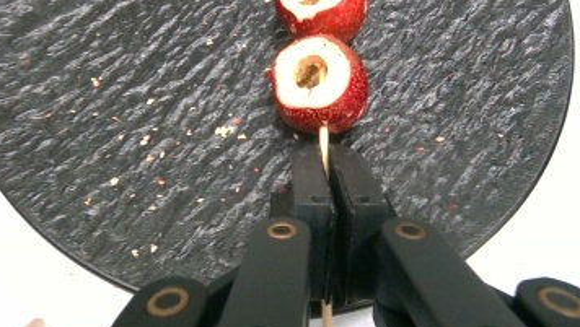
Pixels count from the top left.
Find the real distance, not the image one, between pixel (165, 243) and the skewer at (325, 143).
~2.1 in
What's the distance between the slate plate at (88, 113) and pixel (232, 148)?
~1.9 in
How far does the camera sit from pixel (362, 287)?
~3.1 in
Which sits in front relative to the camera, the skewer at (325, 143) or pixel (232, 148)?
The skewer at (325, 143)
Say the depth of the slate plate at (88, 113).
~4.5 in
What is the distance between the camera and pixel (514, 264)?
~5.0 in
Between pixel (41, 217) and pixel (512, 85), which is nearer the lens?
Pixel (41, 217)
